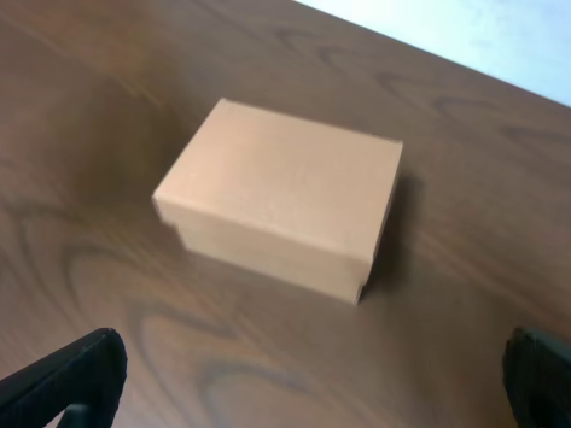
Input: Ignoring left-right and up-down, how far ahead of the fingers along the approach axis is the cardboard box @ (272, 194)? A rough figure will do.
Output: 245 millimetres or so.
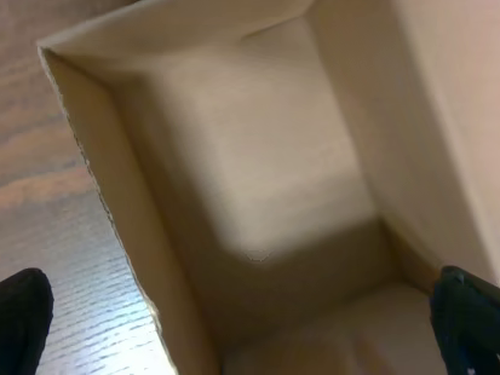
Input: Ignoring left-right and up-down, how far ahead of the fingers along the approach axis is the cardboard box @ (239, 88)? A rough figure will do.
Output: 172 millimetres or so.
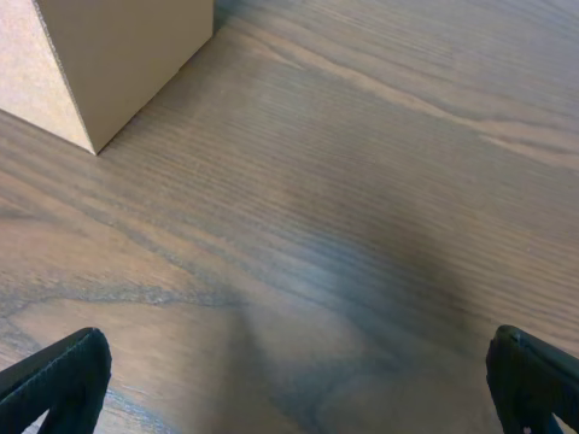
Input: Ignoring left-right and up-down, how far ahead of the fingers along the approach axis is the cardboard box @ (65, 60)? A rough figure will do.
Output: 113 millimetres or so.
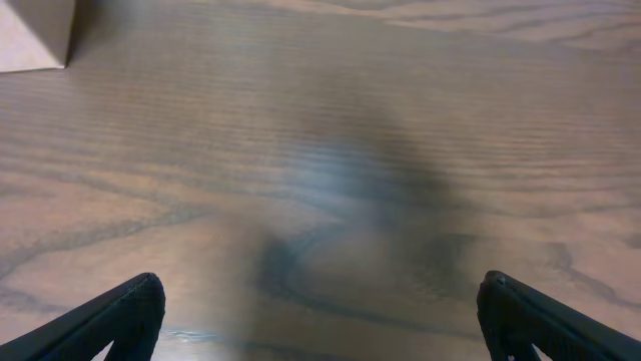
Input: Ignoring left-right and up-down, how far ahead of the fingers along the approach axis is the cardboard box @ (34, 19)? A rough figure will do.
Output: 150 millimetres or so.
